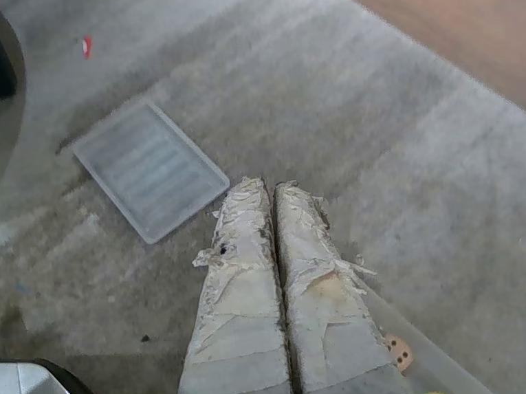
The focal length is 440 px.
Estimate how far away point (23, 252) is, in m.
0.764
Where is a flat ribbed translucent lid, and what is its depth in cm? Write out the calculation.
Pixel: (152, 168)
Edge pixels: (110, 199), (187, 137)
Span in the image = √((187 - 110)² + (199 - 137)²) = 99 px
True span ≈ 18.5 cm
Distance = focal length · true span / span in the image = 440 · 18.5 / 99 = 82.2 cm
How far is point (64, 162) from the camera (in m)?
0.840
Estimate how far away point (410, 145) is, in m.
0.809
